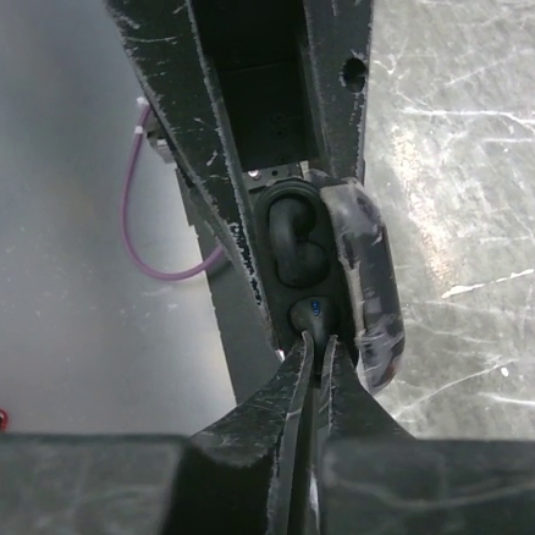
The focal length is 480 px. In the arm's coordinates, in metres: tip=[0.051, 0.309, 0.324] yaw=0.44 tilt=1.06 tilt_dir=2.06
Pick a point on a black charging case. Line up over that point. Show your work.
Black charging case: at (365, 282)
Where the gripper would land: (363, 370)
Error right in the image ~ 0.015 m
Error up in the image ~ 0.017 m
Image right, in the arm's axes = (cos(yaw), sin(yaw)) = (cos(0.44), sin(0.44)) = (0.905, 0.426)
Image up, in the arm's axes = (-sin(yaw), cos(yaw)) = (-0.426, 0.905)
Move = error right * image right + error up * image up = 0.015 * (0.905, 0.426) + 0.017 * (-0.426, 0.905) = (0.006, 0.022) m
Target = tip + move = (0.051, 0.309) + (0.006, 0.022) = (0.057, 0.331) m
Distance to move = sqrt(0.006**2 + 0.022**2) = 0.023 m
Lined up before moving (within 0.02 m)? 0.023 >= 0.02, so no
